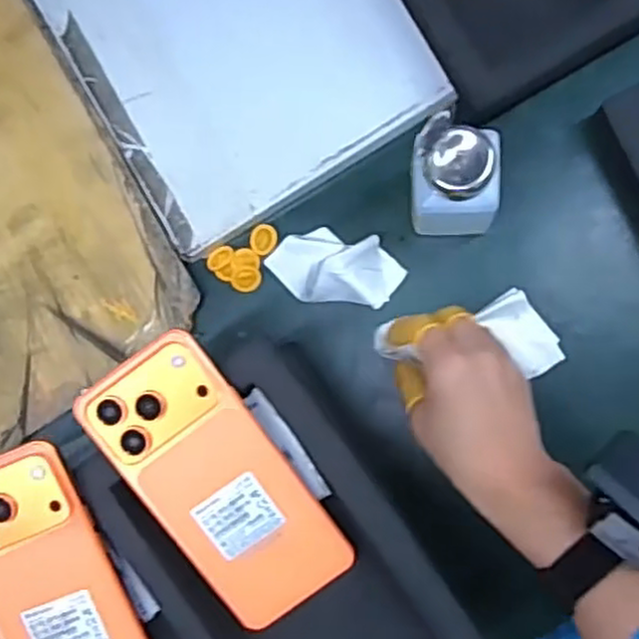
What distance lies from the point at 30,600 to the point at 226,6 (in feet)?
1.39

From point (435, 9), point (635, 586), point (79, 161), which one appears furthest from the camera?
point (79, 161)

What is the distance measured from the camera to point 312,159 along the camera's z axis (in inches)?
20.75

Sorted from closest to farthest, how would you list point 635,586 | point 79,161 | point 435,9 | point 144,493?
point 635,586, point 144,493, point 435,9, point 79,161

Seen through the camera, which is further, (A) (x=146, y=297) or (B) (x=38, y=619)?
(A) (x=146, y=297)

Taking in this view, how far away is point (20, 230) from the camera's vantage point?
0.57 m

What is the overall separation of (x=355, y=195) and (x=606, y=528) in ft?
0.94

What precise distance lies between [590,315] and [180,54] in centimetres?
36.0

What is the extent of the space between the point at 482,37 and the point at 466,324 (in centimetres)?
19.6

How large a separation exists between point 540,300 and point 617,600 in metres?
0.24

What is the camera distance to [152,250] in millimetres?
539

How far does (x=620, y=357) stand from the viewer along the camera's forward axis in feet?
1.73

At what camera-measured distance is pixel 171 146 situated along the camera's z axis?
54.3 cm

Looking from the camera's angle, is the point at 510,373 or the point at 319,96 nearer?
the point at 510,373

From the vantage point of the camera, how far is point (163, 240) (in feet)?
1.76

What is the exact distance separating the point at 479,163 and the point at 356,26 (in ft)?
0.57

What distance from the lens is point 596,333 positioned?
530 millimetres

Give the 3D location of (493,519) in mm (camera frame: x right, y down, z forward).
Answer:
(98, 112, 400)

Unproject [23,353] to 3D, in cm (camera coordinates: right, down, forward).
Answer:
(-22.5, 2.7, 56.0)

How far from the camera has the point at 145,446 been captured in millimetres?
397

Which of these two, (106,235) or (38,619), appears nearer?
(38,619)

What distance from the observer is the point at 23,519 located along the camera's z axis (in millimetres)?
407

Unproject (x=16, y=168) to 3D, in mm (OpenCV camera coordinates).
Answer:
(-233, -116, 572)
